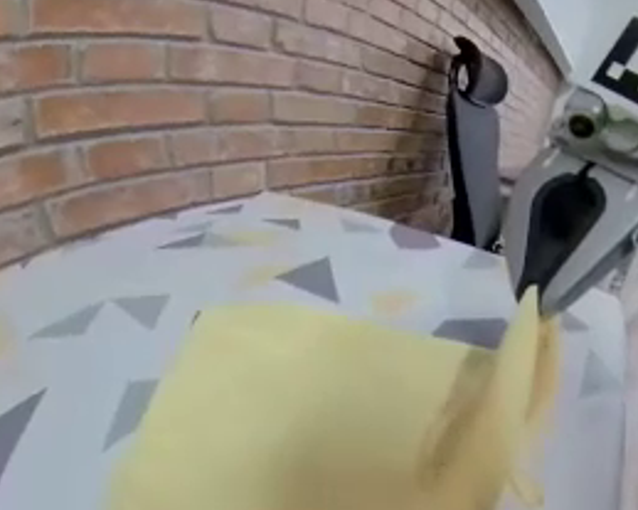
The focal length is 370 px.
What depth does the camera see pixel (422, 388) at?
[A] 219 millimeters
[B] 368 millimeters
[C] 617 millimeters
[A] 219 millimeters
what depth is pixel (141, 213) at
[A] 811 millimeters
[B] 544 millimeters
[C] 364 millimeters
[B] 544 millimeters
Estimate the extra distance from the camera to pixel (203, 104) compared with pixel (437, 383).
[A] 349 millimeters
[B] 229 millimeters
[A] 349 millimeters
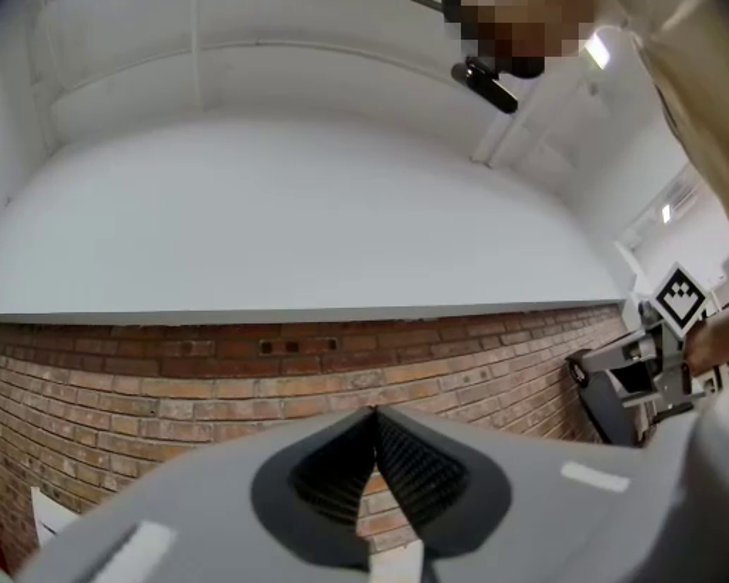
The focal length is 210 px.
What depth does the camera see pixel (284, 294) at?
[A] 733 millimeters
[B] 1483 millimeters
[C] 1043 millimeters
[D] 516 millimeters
[D] 516 millimeters
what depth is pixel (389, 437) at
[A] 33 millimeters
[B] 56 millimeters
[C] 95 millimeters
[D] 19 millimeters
[C] 95 millimeters
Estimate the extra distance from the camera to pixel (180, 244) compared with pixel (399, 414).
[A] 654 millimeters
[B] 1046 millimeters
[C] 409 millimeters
[C] 409 millimeters
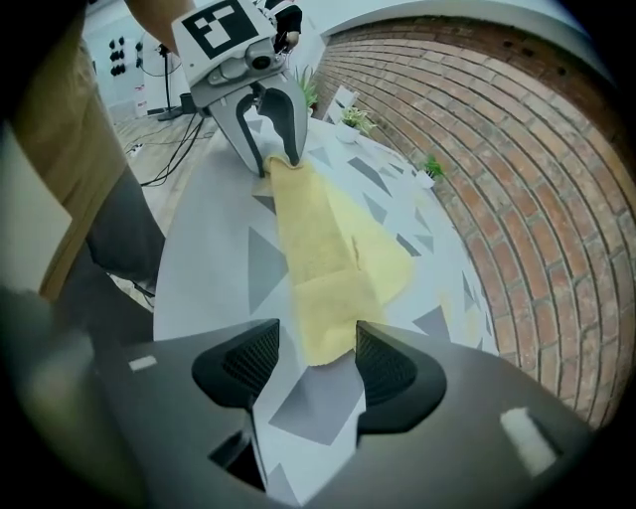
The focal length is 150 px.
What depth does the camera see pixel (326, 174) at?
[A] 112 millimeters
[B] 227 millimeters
[B] 227 millimeters
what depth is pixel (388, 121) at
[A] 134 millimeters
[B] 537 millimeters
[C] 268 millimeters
[B] 537 millimeters
